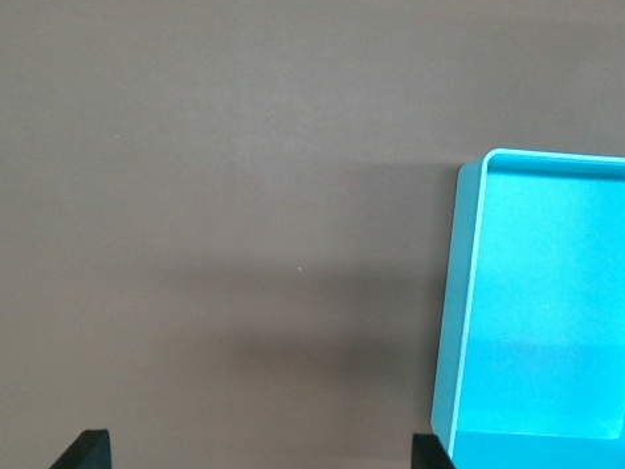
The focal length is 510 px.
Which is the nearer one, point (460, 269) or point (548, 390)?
point (460, 269)

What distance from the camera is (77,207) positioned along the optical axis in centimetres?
54.3

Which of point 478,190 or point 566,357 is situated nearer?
point 478,190

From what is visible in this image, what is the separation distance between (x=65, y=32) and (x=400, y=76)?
1.134ft

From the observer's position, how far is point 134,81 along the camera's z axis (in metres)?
0.531

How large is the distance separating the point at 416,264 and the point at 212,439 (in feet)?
0.999

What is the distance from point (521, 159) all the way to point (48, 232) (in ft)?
1.594

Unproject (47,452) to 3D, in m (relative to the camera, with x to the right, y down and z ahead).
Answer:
(-0.309, 0.253, 0.572)

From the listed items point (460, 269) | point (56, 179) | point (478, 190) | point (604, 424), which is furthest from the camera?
point (604, 424)

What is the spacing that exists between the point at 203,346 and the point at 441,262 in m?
0.277

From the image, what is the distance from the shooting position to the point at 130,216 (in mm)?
545

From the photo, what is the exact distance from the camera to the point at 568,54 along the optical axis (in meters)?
0.535

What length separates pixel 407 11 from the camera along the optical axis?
0.528 m

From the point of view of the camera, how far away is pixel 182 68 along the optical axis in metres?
0.530

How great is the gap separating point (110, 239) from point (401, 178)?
0.318 meters

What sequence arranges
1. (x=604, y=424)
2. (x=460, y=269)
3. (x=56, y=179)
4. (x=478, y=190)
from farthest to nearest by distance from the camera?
1. (x=604, y=424)
2. (x=56, y=179)
3. (x=460, y=269)
4. (x=478, y=190)

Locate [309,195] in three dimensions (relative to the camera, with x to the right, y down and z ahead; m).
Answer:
(-0.004, -0.041, 0.546)

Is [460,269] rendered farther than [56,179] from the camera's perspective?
No

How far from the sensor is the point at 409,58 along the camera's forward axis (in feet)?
1.749

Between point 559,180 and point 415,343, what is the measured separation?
9.07 inches

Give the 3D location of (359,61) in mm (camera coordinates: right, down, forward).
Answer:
(48, -176, 533)

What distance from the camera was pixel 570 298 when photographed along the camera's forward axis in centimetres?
56.0

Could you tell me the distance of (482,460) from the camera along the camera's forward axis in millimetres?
528
